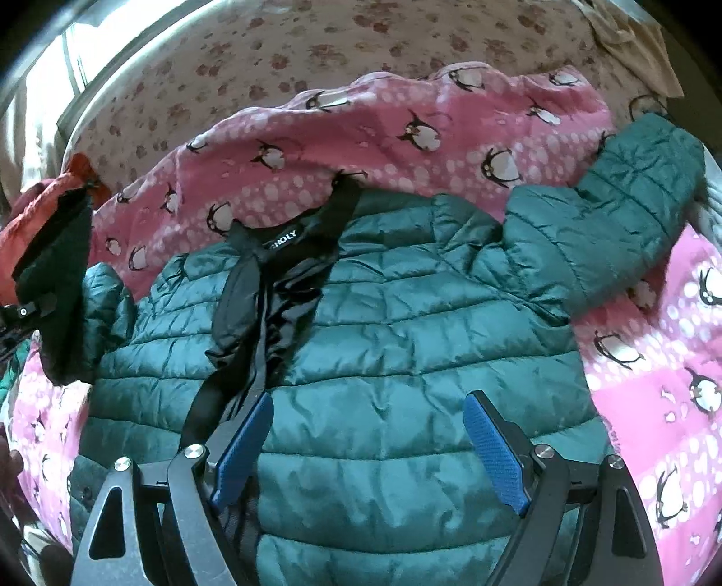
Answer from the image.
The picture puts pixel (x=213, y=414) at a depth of 15 cm.
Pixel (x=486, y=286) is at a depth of 19 cm.
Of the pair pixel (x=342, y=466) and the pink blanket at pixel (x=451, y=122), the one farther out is the pink blanket at pixel (x=451, y=122).
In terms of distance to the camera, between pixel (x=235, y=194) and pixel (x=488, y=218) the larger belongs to pixel (x=235, y=194).
